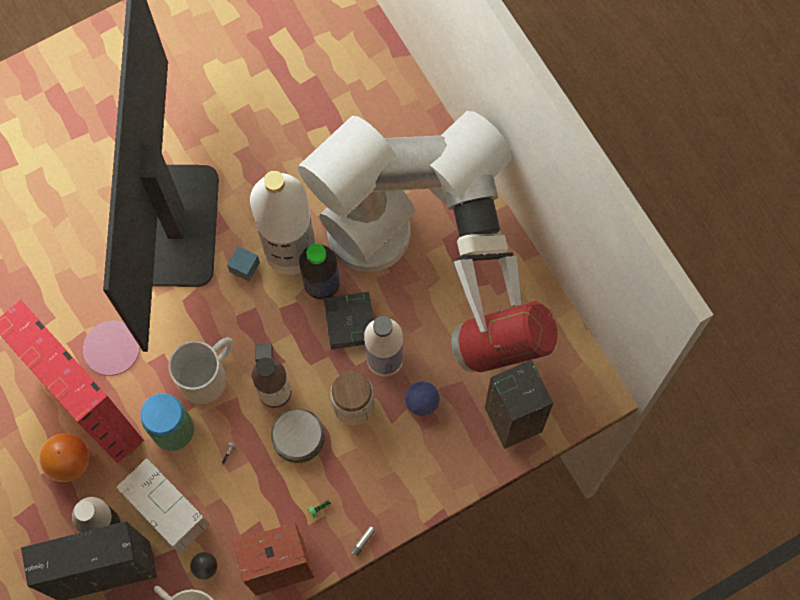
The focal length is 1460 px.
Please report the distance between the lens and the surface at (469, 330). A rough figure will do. 229 centimetres
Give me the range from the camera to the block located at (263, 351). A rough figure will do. 239 centimetres
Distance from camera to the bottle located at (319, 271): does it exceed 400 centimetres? No
